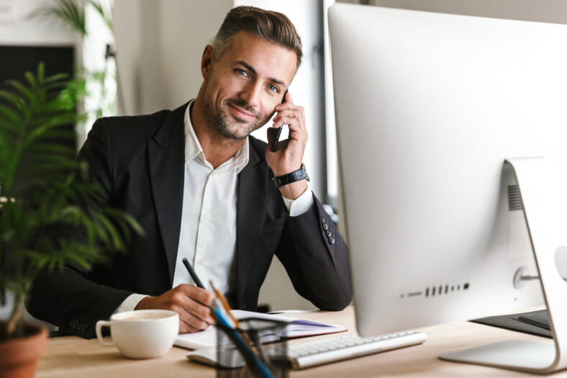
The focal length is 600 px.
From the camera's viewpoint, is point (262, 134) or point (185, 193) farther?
point (262, 134)

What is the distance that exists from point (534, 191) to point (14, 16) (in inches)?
218

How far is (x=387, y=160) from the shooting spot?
777 millimetres

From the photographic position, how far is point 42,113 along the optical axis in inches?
23.8

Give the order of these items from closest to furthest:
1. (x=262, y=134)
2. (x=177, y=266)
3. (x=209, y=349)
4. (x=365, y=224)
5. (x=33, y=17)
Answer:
(x=365, y=224) < (x=209, y=349) < (x=177, y=266) < (x=262, y=134) < (x=33, y=17)

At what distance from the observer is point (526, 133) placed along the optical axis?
879 millimetres

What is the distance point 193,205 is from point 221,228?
94mm

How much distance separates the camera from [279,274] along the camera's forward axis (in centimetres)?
264

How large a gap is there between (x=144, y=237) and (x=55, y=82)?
0.81 metres

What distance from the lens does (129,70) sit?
3.46 m

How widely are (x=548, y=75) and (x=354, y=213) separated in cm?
40

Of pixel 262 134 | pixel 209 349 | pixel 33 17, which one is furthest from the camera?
pixel 33 17

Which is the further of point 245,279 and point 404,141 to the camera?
point 245,279

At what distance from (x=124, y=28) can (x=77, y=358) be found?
9.60 feet

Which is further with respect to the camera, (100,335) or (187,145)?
(187,145)

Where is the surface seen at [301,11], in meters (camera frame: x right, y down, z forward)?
(0.08, -0.79, 2.67)

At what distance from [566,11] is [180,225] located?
1.09 metres

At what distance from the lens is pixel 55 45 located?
5512mm

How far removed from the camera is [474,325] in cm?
114

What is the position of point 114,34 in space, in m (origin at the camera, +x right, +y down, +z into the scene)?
(-1.05, -0.96, 3.74)

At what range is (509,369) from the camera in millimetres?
840

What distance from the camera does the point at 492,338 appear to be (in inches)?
40.6

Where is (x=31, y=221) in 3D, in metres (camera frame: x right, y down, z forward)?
(-0.24, 0.03, 0.58)
